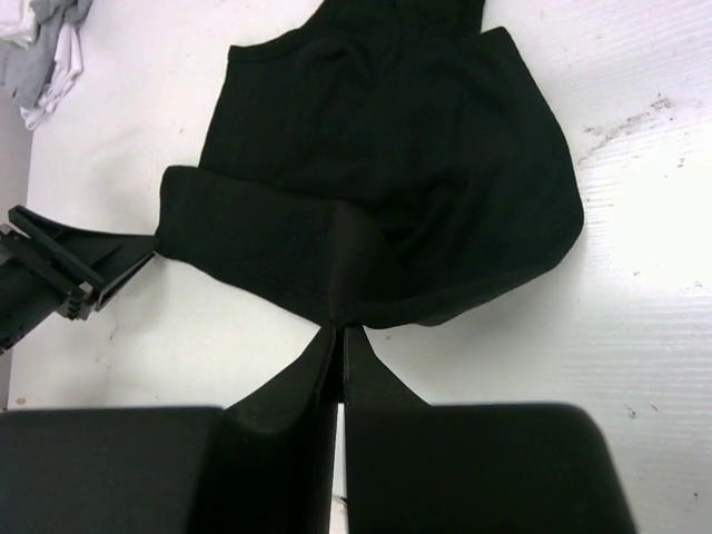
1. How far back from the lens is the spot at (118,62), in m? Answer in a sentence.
The distance from the camera to the spot at (118,62) is 0.564 m.
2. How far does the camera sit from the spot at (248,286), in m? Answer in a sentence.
Along the camera's viewing axis, the spot at (248,286) is 0.385 m out.
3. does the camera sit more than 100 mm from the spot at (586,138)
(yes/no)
yes
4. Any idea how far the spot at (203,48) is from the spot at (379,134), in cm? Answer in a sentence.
The actual distance between the spot at (203,48) and the spot at (379,134) is close to 27.0 cm.
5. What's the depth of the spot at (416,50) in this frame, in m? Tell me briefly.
The depth of the spot at (416,50) is 0.313 m.
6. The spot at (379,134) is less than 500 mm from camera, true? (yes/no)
yes
